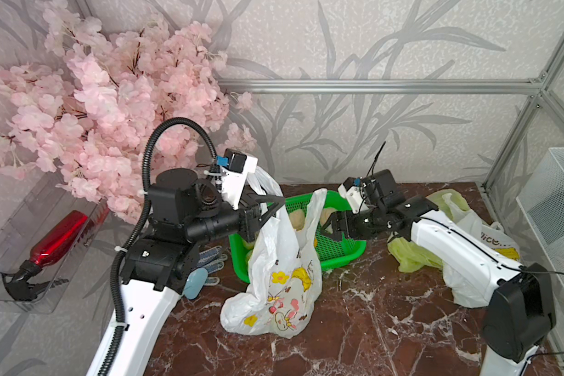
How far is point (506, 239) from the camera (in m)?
0.967
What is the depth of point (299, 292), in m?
0.779
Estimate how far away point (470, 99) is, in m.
1.026
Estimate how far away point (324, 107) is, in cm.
104.3
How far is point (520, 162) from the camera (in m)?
1.112
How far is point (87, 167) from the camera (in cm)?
58.9
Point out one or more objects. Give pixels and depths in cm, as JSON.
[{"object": "red spray bottle", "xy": [23, 286], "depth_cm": 59.7}]
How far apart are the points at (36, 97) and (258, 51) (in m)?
0.519
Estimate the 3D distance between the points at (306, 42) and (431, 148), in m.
0.553
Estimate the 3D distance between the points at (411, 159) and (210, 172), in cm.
85.5
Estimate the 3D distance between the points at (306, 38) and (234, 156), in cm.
52.7
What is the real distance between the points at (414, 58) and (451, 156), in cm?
40.6
